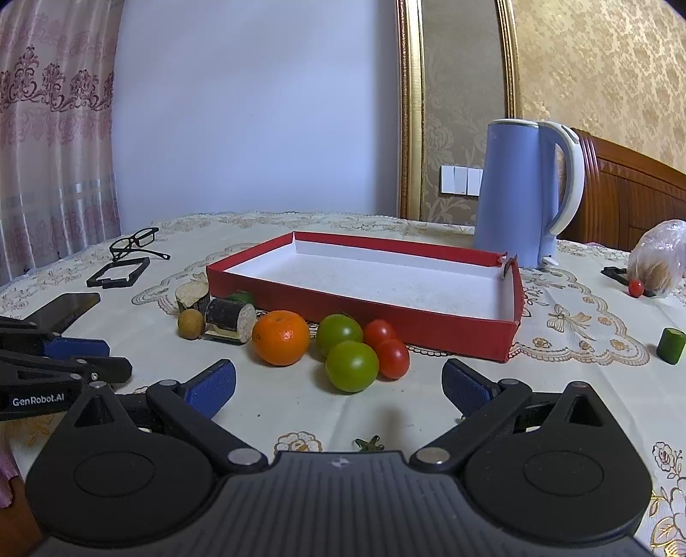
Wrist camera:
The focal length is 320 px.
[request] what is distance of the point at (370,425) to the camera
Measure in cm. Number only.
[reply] 17.4
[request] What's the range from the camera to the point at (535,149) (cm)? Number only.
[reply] 38.4
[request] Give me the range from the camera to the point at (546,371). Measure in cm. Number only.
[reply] 20.7
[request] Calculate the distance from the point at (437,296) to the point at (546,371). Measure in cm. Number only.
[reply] 15.5
